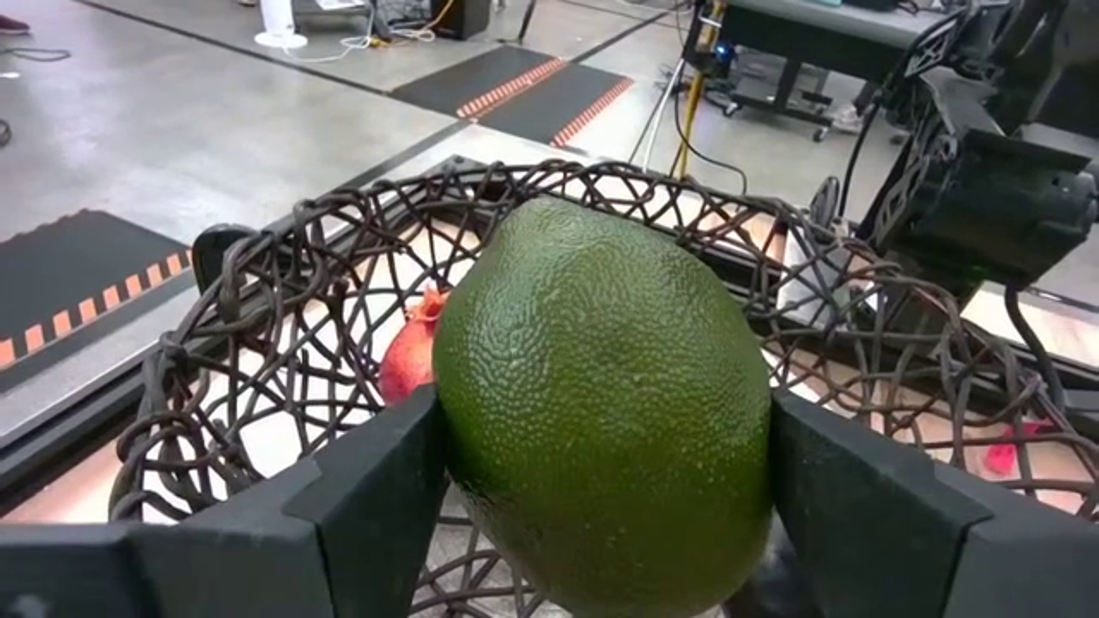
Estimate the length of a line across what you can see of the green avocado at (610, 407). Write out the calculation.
Physical span ~ 5.6 cm
Edge pixels: (445, 412), (767, 403)
Apparent span = sqrt((767 - 445)**2 + (412 - 403)**2) = 322 px
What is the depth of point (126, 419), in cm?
26.2
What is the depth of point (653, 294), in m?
0.093
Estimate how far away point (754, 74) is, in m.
3.412
